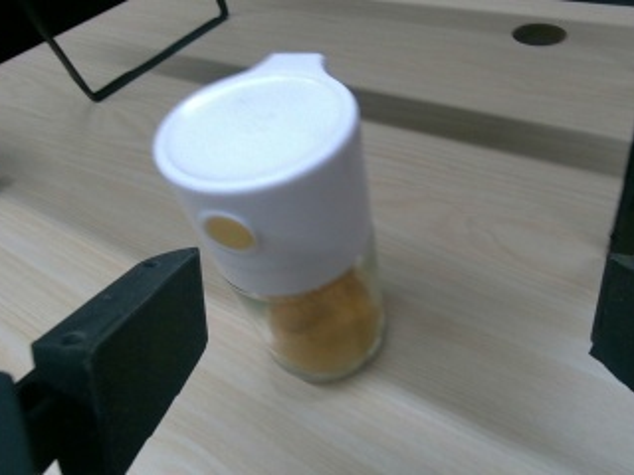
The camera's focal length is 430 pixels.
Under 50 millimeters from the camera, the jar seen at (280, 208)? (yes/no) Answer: no
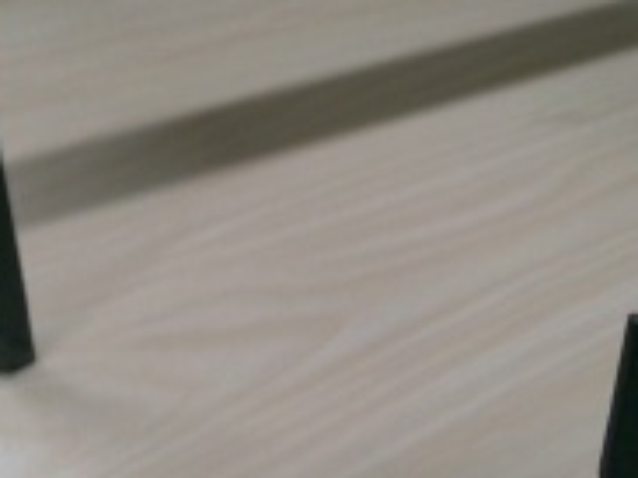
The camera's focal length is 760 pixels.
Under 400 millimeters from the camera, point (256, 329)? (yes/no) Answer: yes
